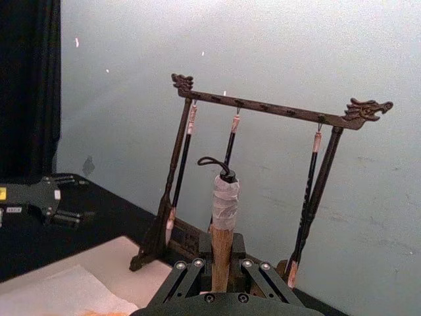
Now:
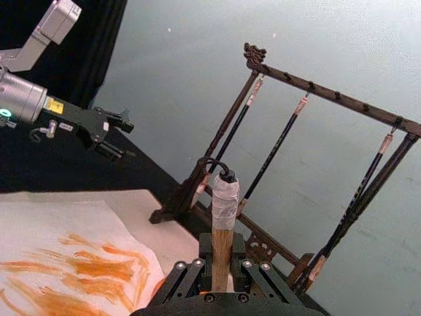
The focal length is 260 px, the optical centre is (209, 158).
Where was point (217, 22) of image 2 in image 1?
[149, 53]
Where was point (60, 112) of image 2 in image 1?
[4, 197]
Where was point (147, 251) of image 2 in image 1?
[129, 306]
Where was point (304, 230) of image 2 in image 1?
[283, 230]
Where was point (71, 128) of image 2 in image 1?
[20, 209]
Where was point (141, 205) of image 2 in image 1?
[118, 256]
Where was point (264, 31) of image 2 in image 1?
[193, 51]
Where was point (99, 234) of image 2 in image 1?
[76, 304]
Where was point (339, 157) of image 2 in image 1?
[293, 154]
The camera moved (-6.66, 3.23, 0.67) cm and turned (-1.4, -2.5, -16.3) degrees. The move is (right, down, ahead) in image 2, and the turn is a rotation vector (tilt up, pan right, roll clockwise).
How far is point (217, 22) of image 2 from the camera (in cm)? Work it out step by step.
Match in image 1: (149, 53)
Lens distortion: small
With the camera's turn undone = (149, 53) rotated by (1.4, 2.5, 16.3) degrees = (193, 35)
Parallax in x = 193 - 217 = -24 px
Pixels from centre = 193 - 209 = -16 px
Depth = (focal length * move right - pixels from centre * move ahead) / parallax = (260 * (-6.66) - (-16) * 0.67) / (-24) = (-1731.6 - (-10.72)) / (-24) = -1720.88 / (-24) = 71.7 cm
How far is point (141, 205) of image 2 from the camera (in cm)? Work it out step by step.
Match in image 1: (118, 256)
Lens distortion: small
With the camera's turn undone = (118, 256) rotated by (1.4, 2.5, 16.3) degrees = (109, 220)
Parallax in x = 109 - 141 = -32 px
Pixels from centre = 109 - 209 = -100 px
Depth = (focal length * move right - pixels from centre * move ahead) / parallax = (260 * (-6.66) - (-100) * 0.67) / (-32) = (-1731.6 - (-67)) / (-32) = -1664.6 / (-32) = 52.0 cm
